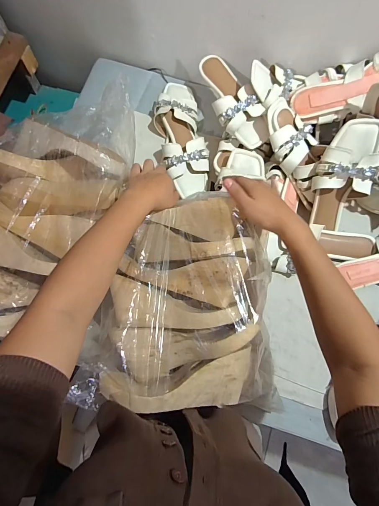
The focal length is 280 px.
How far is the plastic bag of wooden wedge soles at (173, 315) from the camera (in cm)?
44.4
